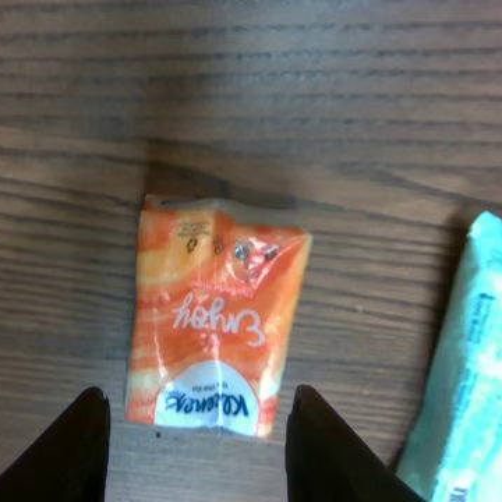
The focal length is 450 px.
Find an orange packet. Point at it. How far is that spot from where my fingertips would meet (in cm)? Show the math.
Where the fingertips would meet: at (188, 412), depth: about 9.5 cm
Orange packet: at (223, 258), depth: about 13.1 cm
Forward = object depth - fingertip depth = 13.1 - 9.5 = 3.6 cm
Right of the fingertips: about 1.0 cm
Down from the fingertips: about -3.2 cm
Straight-line distance = sqrt(forward^2 + right^2 + down^2) = sqrt(3.6^2 + 1.0^2 + (-3.2)^2) = 4.9 cm
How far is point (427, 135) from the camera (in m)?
0.146
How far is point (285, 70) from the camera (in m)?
0.140
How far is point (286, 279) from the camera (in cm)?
13.3
